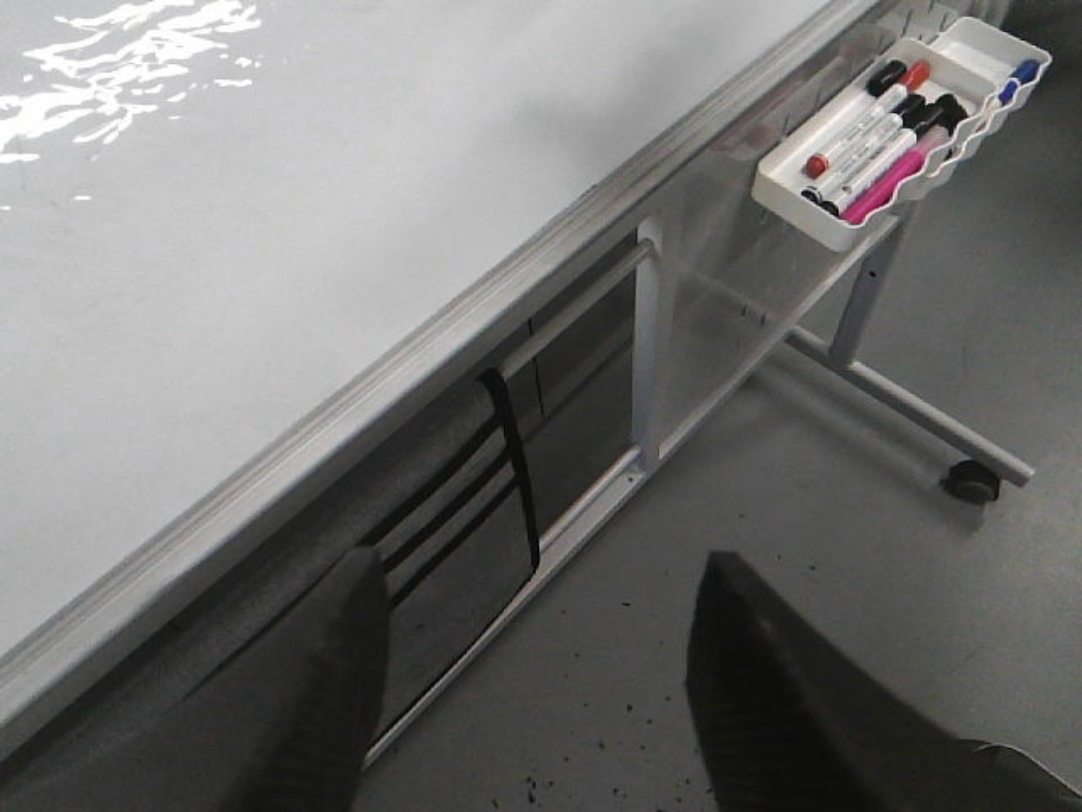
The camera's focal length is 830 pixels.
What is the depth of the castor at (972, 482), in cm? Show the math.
Actual size ≈ 6.1 cm
Edges: (963, 501), (982, 463)
Size in the image = √((982 - 963)² + (501 - 463)²) = 42 px
Distance = focal length × actual size / size in the image = 830 × 6.1 / 42 = 120.5 cm
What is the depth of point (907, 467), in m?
1.24
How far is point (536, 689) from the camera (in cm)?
108.7
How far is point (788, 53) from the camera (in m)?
0.44
